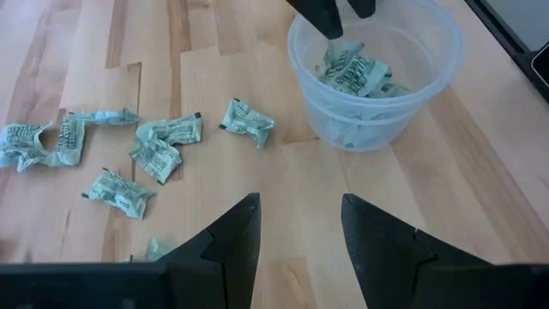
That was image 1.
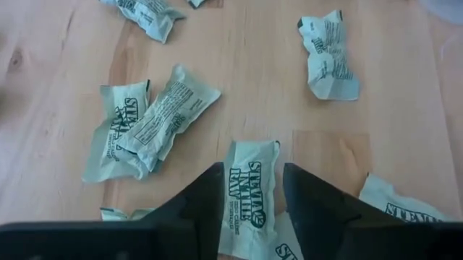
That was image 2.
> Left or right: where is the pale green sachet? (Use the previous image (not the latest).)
Left.
